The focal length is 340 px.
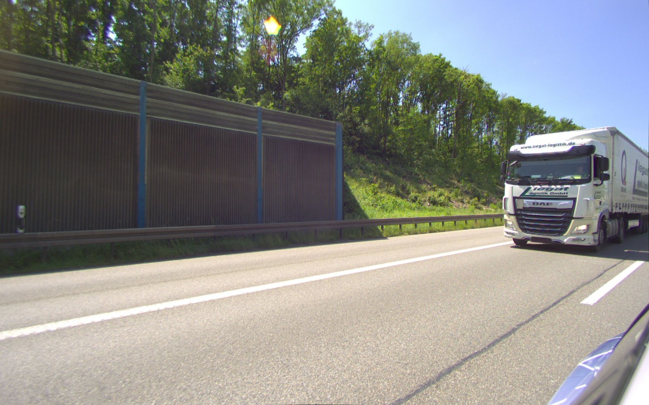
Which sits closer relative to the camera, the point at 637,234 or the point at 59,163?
the point at 59,163

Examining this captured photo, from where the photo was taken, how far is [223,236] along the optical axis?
1095cm

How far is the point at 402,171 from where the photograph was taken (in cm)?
4577

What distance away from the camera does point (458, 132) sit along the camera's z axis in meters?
72.1

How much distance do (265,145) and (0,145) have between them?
23.9ft

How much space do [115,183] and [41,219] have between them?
1869 millimetres

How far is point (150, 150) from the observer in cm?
1009

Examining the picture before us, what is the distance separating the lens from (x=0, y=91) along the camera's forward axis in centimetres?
803

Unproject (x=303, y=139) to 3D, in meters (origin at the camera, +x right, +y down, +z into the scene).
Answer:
(-0.69, -2.38, 13.89)

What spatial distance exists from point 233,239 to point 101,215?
3648mm

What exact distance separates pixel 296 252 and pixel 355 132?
4655 cm

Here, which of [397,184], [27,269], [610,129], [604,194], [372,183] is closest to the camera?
[27,269]

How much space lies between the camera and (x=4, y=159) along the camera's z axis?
26.3 feet

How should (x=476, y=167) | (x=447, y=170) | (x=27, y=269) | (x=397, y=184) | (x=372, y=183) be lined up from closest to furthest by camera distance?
(x=27, y=269) → (x=372, y=183) → (x=397, y=184) → (x=447, y=170) → (x=476, y=167)

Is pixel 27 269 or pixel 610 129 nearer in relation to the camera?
pixel 27 269

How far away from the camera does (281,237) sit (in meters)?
12.2

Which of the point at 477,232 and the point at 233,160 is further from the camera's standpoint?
the point at 477,232

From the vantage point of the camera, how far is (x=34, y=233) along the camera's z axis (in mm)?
8337

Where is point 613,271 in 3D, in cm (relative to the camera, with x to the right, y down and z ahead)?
(632, 152, 724)

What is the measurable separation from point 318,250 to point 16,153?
315 inches

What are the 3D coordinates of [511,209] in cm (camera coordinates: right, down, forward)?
(646, 34, 1132)

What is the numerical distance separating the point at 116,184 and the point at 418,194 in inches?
1178

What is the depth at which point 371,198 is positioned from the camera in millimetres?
29084
